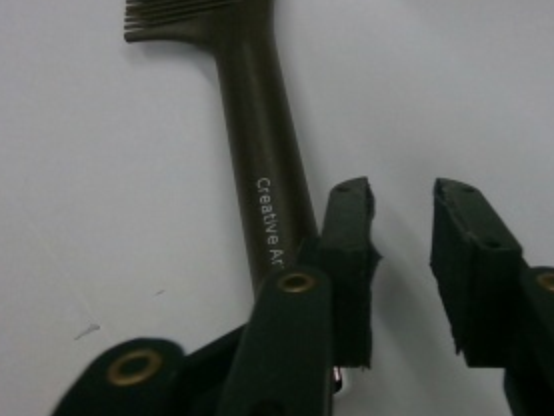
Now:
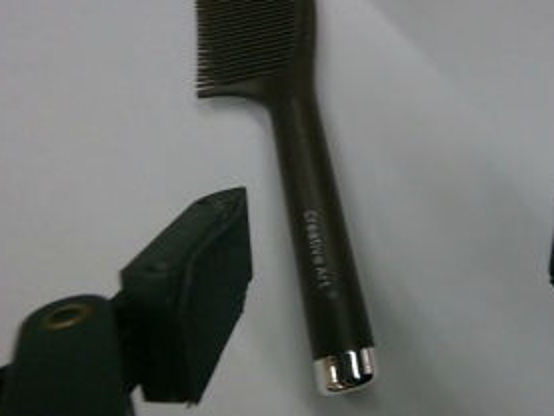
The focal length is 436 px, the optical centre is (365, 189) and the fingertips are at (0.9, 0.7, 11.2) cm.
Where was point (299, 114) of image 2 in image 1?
[251, 62]
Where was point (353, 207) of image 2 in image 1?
[320, 177]
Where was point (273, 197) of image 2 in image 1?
[219, 163]
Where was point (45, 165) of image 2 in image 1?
out of view
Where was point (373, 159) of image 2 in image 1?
[343, 120]
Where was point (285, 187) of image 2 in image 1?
[232, 149]
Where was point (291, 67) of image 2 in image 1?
[242, 6]
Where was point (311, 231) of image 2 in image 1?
[264, 203]
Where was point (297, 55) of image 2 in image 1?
out of view
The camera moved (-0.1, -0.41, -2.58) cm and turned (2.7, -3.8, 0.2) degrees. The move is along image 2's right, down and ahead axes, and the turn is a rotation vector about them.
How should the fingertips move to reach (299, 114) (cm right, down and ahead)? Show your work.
In image 1: (251, 62)
Lens distortion: small
Without the rotation = (251, 62) rotated by (-2.7, 3.8, -0.2) degrees = (282, 86)
Shift in y = 86 - 114 = -28 px
Pixels from centre = 86 - 189 = -103 px
Depth = (focal length * move down - pixels from centre * move ahead) / shift = (436 * (-0.41) - (-103) * (-2.58)) / (-28) = (-178.76 - 265.74) / (-28) = -444.5 / (-28) = 15.9 cm
Right of the camera = (x - centre x) * depth / focal length = (299 - 365) * 15.9 / 436 = -2.4 cm
Down from the camera = (y - centre y) * depth / focal length = (114 - 189) * 15.9 / 436 = -2.7 cm
Offset = (right, down, depth) - fingertips = (-2.4, -2.7, 15.9) - (0.9, 0.7, 11.2) = (-3.3, -3.4, 4.7) cm
Between the fingers? no
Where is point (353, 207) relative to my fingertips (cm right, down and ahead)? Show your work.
In image 1: (320, 177)
Lens distortion: small
Without the rotation = (320, 177) rotated by (-2.7, 3.8, -0.2) degrees = (349, 198)
Shift in y = 198 - 207 = -9 px, too small to triangulate
Depth ≈ 16.0 cm
Right of the camera = (x - centre x) * depth / focal length = (353 - 365) * 16.0 / 436 = -0.4 cm
Down from the camera = (y - centre y) * depth / focal length = (207 - 189) * 16.0 / 436 = 0.7 cm
Offset = (right, down, depth) - fingertips = (-0.4, 0.7, 16.0) - (0.9, 0.7, 11.2) = (-1.3, 0.0, 4.8) cm
Between the fingers? no
